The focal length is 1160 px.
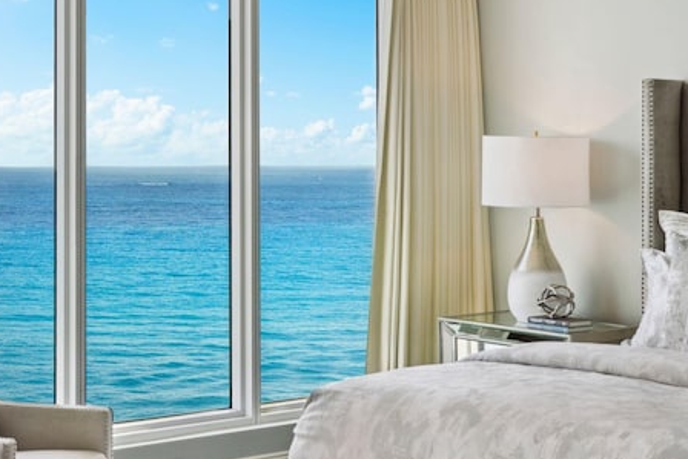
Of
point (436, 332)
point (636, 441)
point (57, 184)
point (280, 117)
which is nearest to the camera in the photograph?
point (636, 441)

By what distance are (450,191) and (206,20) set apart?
258 inches

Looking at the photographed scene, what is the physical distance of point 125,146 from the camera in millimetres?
10967

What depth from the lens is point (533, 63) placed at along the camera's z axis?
5.53 meters

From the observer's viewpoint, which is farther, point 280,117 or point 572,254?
point 280,117

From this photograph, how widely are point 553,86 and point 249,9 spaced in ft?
4.77

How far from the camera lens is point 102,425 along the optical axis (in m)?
3.80

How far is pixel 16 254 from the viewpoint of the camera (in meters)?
12.7

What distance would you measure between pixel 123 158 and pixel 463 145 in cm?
604

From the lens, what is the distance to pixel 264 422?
531 centimetres

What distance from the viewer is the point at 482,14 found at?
577cm

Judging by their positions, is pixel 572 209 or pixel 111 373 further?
pixel 111 373

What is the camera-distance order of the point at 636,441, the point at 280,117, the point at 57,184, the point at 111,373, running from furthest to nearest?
1. the point at 111,373
2. the point at 280,117
3. the point at 57,184
4. the point at 636,441

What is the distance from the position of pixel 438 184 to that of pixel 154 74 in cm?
621

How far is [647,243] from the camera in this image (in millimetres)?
4843

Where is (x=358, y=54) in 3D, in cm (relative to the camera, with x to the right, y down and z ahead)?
(14, -164, 1094)

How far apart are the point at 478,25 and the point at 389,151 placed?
837 mm

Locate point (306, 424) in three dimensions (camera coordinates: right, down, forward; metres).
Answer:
(-0.12, 0.61, 3.66)

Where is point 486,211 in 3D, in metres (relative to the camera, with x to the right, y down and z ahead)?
(0.70, -0.09, 5.80)

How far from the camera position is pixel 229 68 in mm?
5166

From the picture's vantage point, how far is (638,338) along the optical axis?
422 centimetres

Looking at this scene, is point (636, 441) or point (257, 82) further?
point (257, 82)

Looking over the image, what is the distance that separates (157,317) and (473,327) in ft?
28.6
